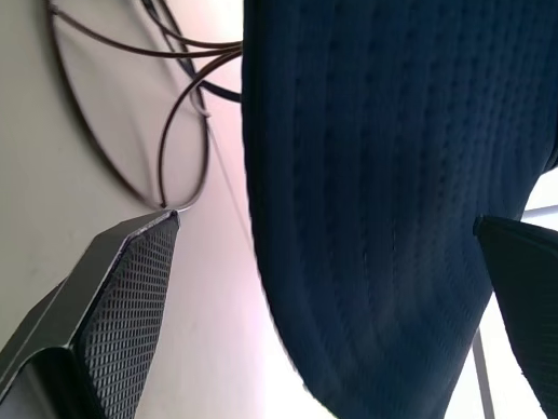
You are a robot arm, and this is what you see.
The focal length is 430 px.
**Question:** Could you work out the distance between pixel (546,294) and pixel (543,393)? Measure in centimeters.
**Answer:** 1.8 centimeters

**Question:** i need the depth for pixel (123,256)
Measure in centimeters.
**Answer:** 7.0 centimeters

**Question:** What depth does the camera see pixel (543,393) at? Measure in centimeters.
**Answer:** 8.1 centimeters

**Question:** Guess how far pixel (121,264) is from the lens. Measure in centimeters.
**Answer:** 6.9 centimeters

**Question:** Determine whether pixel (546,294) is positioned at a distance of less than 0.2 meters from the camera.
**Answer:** yes

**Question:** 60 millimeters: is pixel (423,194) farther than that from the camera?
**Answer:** yes

